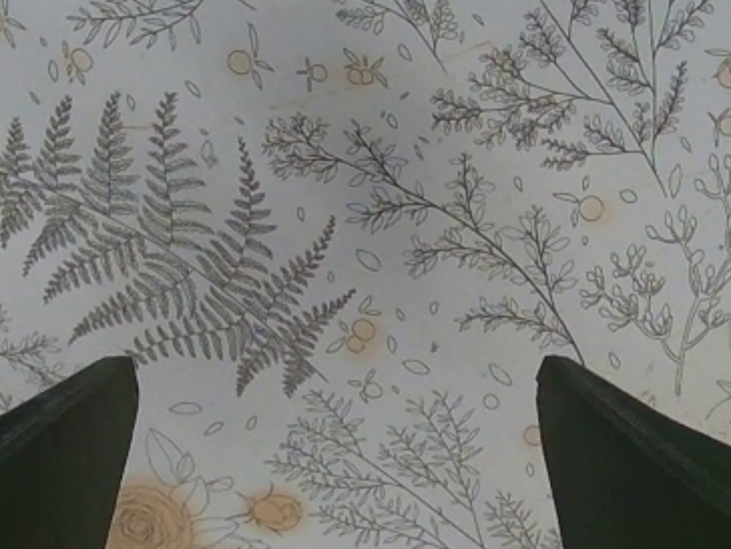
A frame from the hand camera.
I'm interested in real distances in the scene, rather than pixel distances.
**Distance of the point at 322,340 relative to the point at 575,306?**
I get 95 mm.

**Range to the point at 209,509?**
Depth: 315 mm.

**between the point at 9,485 and the point at 507,155 which is further from camera**
The point at 507,155 is further away.

